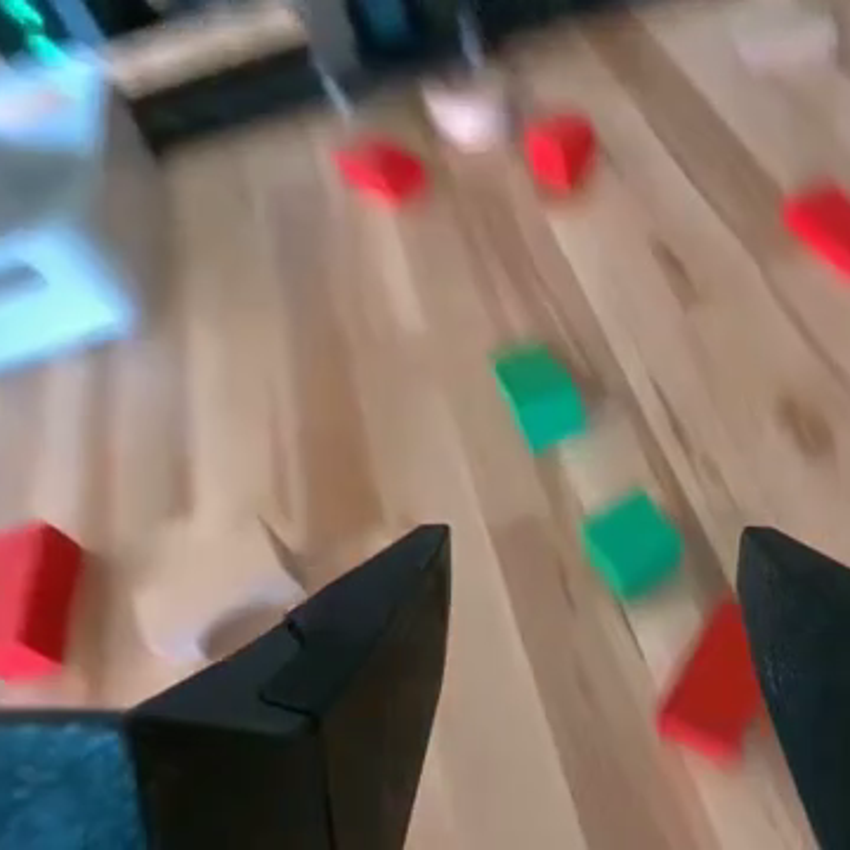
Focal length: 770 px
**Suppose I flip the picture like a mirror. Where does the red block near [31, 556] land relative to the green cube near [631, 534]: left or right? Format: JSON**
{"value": "right"}

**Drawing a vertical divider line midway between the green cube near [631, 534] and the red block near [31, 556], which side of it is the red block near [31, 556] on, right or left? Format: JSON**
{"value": "left"}

